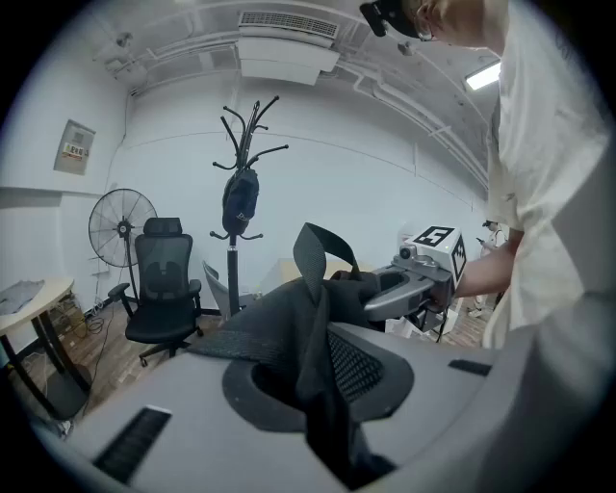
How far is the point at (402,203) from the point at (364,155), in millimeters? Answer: The segment joining the point at (402,203) and the point at (364,155) has a length of 902 mm.
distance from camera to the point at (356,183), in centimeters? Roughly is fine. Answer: In this image, the depth of the point at (356,183) is roughly 169 cm.
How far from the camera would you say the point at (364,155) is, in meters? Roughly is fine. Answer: Looking through the camera, the point at (364,155) is about 1.66 m away.
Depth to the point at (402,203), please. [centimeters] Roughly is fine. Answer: Relative to the camera, the point at (402,203) sits at a depth of 190 cm.
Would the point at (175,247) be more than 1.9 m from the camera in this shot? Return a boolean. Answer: false
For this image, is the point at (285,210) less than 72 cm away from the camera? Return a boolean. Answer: false
